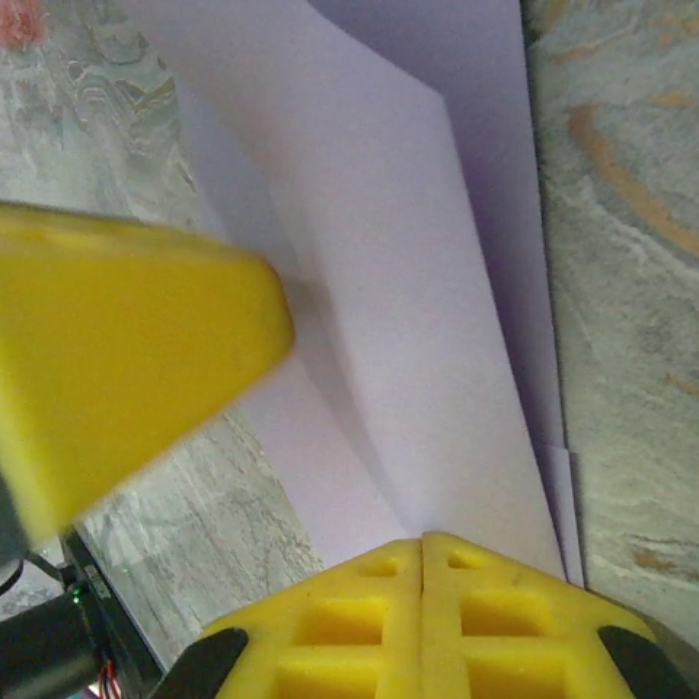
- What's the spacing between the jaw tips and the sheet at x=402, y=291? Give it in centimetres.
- roughly 4.5 cm
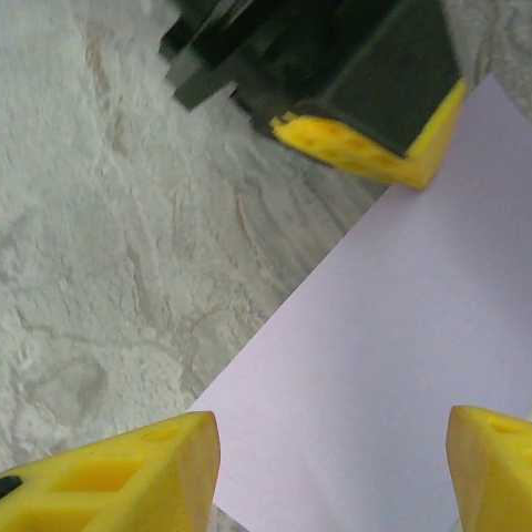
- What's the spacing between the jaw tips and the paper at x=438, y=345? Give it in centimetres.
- roughly 9.4 cm
